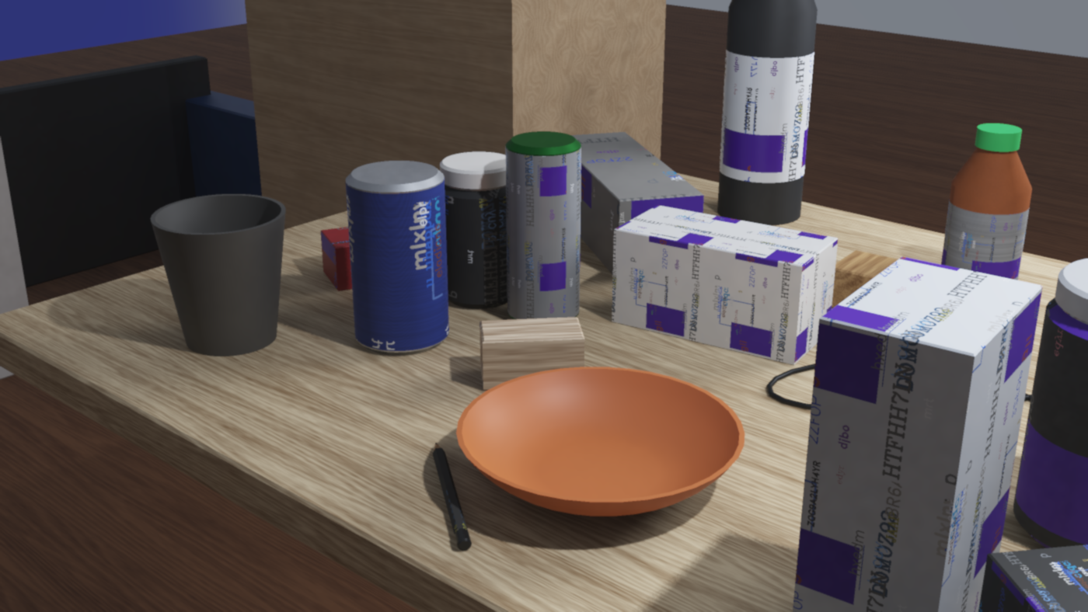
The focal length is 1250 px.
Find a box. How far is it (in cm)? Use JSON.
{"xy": [913, 439], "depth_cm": 48.8}
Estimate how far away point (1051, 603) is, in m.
0.474
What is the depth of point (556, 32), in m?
1.722
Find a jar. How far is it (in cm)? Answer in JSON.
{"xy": [476, 229], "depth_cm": 90.6}
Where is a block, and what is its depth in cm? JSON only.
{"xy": [528, 347], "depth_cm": 79.8}
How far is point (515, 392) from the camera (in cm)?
74.7
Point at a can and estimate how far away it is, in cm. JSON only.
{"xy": [543, 224], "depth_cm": 86.9}
